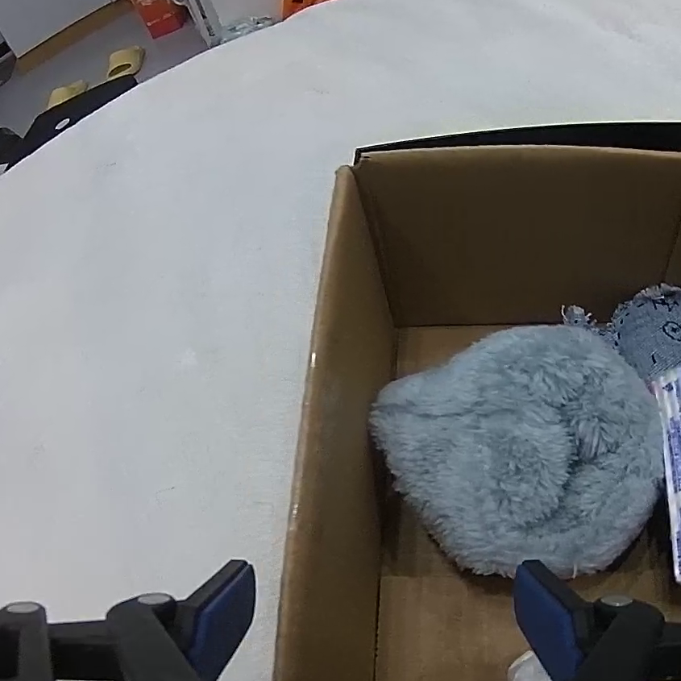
Relative to where the grey fluffy hat seen at <515, 456> is in the frame, is the small denim plush seen at <664, 327> up or down? Format: JSON
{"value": "up"}
In terms of width, is the grey fluffy hat seen at <515, 456> smaller than 0.2 m? Format: JSON
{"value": true}
Which horizontal direction does the grey fluffy hat seen at <515, 456> take toward the cardboard box seen at <330, 392> in this image, right or left? Format: JSON
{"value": "left"}
Which way, left or right, should the grey fluffy hat seen at <515, 456> be dragged across the image to reach the small denim plush seen at <664, 327>? Format: JSON
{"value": "right"}
